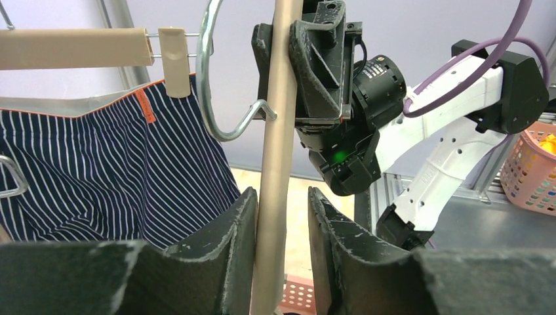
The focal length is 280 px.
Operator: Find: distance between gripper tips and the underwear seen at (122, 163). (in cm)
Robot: approx. 21.3 cm
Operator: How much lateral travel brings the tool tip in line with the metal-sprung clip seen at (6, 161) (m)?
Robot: left 0.246 m
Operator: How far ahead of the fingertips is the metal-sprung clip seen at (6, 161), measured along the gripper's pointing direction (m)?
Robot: approx. 0.077 m
